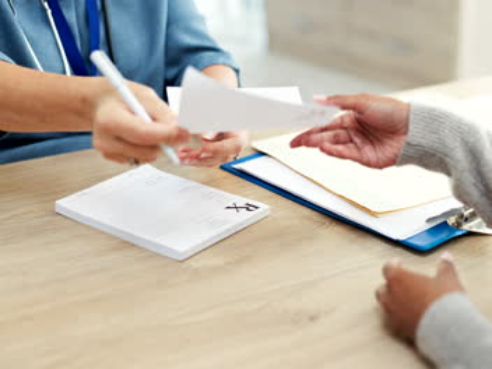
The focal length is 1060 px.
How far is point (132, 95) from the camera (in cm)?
107.3
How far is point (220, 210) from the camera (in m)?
1.151
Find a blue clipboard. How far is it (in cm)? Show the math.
Pixel: (411, 242)
Edges: (221, 167), (464, 234)
Apparent size = sqrt((464 - 221)^2 + (234 - 167)^2) = 252 px
Real size ≈ 26.0 cm
Depth = focal length * real size / apparent size = 1060 * 26.0 / 252 = 109.4 cm
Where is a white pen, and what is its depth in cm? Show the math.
Pixel: (126, 94)
Edges: (95, 51), (178, 164)
Apparent size = sqrt((178 - 95)^2 + (164 - 51)^2) = 140 px
Real size ≈ 14.1 cm
Depth = focal length * real size / apparent size = 1060 * 14.1 / 140 = 106.8 cm
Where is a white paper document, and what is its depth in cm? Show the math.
Pixel: (344, 207)
Edges: (235, 165), (442, 221)
Apparent size = sqrt((442 - 235)^2 + (221 - 165)^2) = 214 px
Real size ≈ 23.5 cm
Depth = focal length * real size / apparent size = 1060 * 23.5 / 214 = 116.4 cm
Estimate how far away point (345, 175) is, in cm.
122.8
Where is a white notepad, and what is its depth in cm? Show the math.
Pixel: (161, 213)
Edges: (58, 201), (262, 218)
Apparent size = sqrt((262 - 58)^2 + (218 - 201)^2) = 205 px
Real size ≈ 22.3 cm
Depth = focal length * real size / apparent size = 1060 * 22.3 / 205 = 115.3 cm
